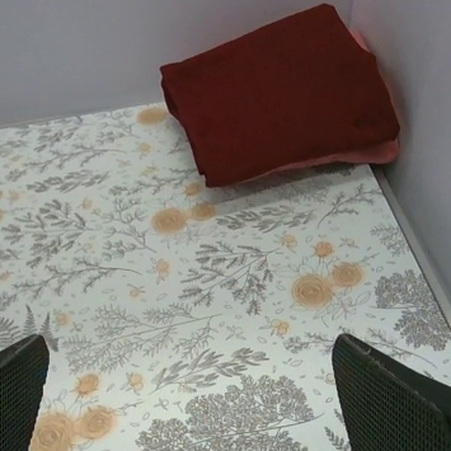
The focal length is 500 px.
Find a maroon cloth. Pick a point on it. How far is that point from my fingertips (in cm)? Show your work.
Where the fingertips would meet: at (188, 347), depth ≈ 14.9 cm
Maroon cloth: at (287, 95), depth ≈ 55.5 cm
Ahead = object depth - fingertip depth = 55.5 - 14.9 = 40.6 cm
Right of the fingertips ≈ 10.7 cm
Down from the fingertips ≈ -22.8 cm
Distance = √(ahead² + right² + down²) = √(40.6² + 10.7² + (-22.8)²) = 47.8 cm
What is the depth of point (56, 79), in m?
0.69
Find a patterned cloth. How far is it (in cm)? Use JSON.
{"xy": [191, 305], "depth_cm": 49.9}
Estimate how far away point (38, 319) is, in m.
0.51
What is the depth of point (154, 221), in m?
0.57
